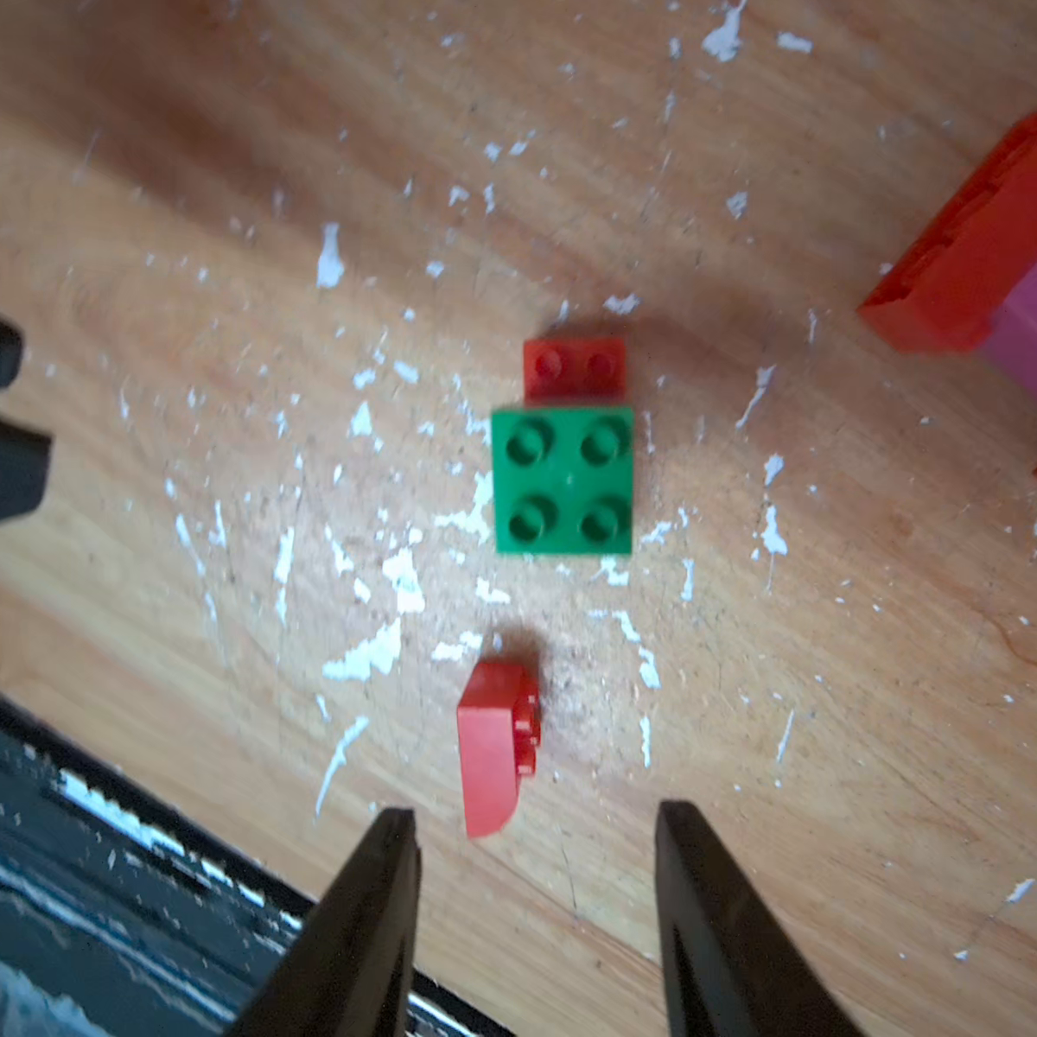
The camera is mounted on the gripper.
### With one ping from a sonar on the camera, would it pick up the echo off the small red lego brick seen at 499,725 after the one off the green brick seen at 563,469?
yes

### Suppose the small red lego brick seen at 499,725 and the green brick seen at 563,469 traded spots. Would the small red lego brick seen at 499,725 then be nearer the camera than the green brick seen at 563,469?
yes

